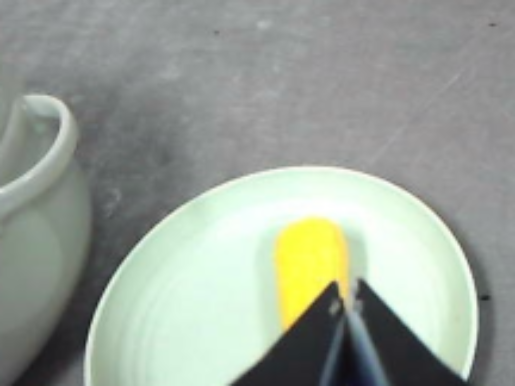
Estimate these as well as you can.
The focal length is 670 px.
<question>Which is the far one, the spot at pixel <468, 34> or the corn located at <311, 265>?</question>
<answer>the spot at pixel <468, 34></answer>
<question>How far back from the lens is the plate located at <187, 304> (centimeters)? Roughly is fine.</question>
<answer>39 cm</answer>
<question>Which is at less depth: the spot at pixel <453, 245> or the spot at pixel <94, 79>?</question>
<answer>the spot at pixel <453, 245></answer>
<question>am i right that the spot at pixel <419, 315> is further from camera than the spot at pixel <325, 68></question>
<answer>nope</answer>
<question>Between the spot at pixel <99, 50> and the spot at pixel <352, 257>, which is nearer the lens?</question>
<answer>the spot at pixel <352, 257></answer>
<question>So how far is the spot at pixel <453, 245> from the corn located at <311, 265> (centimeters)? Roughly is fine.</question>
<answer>8 cm</answer>
